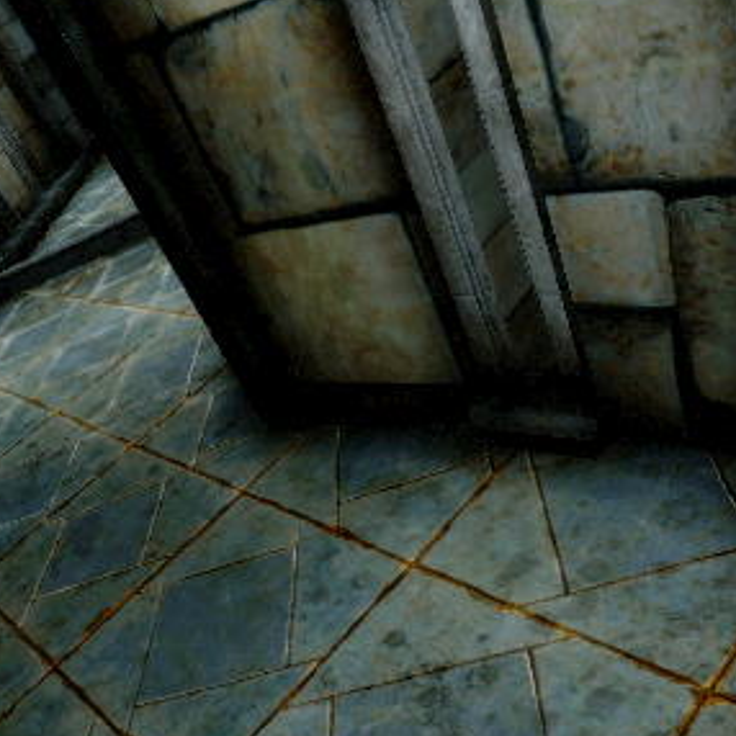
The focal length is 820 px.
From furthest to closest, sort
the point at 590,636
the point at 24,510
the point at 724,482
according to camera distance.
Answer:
the point at 24,510
the point at 724,482
the point at 590,636

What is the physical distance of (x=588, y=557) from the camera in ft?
7.27

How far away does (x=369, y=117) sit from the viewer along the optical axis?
7.87ft

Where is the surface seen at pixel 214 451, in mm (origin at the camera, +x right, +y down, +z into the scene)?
(-659, 380, 3485)

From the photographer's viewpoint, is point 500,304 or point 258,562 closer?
point 500,304

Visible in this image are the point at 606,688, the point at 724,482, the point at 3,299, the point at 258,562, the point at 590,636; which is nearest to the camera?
the point at 606,688

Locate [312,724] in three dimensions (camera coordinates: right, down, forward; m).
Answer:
(-0.15, 0.96, 2.07)

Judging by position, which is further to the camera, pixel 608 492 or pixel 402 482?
pixel 402 482

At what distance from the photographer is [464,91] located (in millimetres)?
2370

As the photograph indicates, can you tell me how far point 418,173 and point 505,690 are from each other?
1386 mm

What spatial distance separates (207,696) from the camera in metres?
2.31

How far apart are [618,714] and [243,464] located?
6.26 ft

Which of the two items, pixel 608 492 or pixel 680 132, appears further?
pixel 608 492

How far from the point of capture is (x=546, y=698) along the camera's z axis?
189cm

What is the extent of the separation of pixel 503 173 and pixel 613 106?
0.32 m

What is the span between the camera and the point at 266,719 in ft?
7.04

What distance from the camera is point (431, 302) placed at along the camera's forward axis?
106 inches

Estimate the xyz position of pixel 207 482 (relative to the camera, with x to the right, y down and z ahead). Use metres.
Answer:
(-0.66, 0.49, 3.30)

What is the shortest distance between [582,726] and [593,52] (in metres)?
1.48

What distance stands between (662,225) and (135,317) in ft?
12.6

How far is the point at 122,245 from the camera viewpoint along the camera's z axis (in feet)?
22.1

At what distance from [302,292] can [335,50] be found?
85 cm

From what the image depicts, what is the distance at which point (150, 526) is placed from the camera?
3.20 metres
